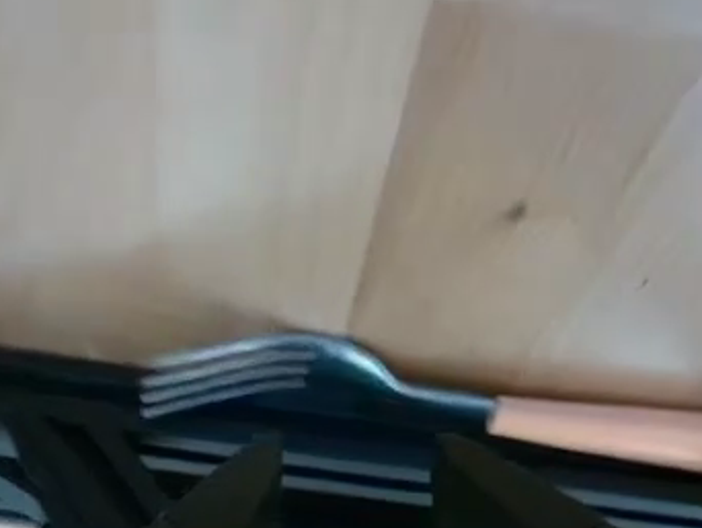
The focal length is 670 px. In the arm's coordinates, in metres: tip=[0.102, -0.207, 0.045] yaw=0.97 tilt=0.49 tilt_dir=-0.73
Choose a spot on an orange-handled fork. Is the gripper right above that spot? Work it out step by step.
Orange-handled fork: at (493, 403)
Spot straight below the gripper: (357, 222)
Gap right in the picture: about 0.042 m
Gap up in the picture: about -0.056 m
Picture right, in the arm's axes = (cos(yaw), sin(yaw)) = (cos(0.97), sin(0.97)) = (0.565, 0.825)
Picture up, in the arm's axes = (-sin(yaw), cos(yaw)) = (-0.825, 0.565)
Move = gap right * picture right + gap up * picture up = 0.042 * (0.565, 0.825) + (-0.056) * (-0.825, 0.565) = (0.070, 0.003) m
Goal = tip + move = (0.102, -0.207) + (0.070, 0.003) = (0.172, -0.204) m
Distance to move = sqrt(0.070^2 + 0.003^2) = 0.070 m
Lined up (within 0.02 m)? 0.070 >= 0.02, so no
